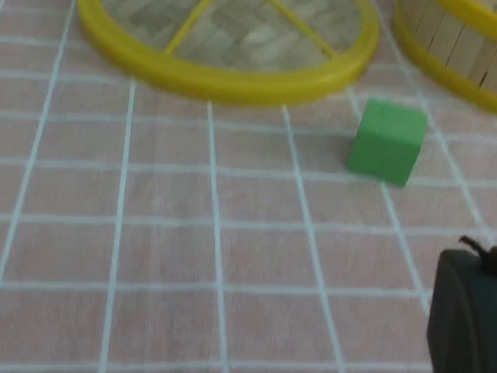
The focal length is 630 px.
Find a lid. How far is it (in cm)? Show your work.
Position in the image: (222, 17)
Edge pixels: (79, 9), (377, 31)
Apparent size = √((377 − 79)² + (31 − 9)²) = 299 px
True size ≈ 21.3 cm
Depth = focal length × true size / apparent size = 630 × 21.3 / 299 = 44.9 cm
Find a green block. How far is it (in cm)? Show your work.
Position in the image: (392, 128)
Edge pixels: (377, 176), (399, 105)
Apparent size = √((399 − 377)² + (176 − 105)²) = 74 px
True size ≈ 4.2 cm
Depth = focal length × true size / apparent size = 630 × 4.2 / 74 = 35.8 cm
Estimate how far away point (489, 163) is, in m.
0.384
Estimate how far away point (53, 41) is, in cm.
42.0
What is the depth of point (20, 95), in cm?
37.2
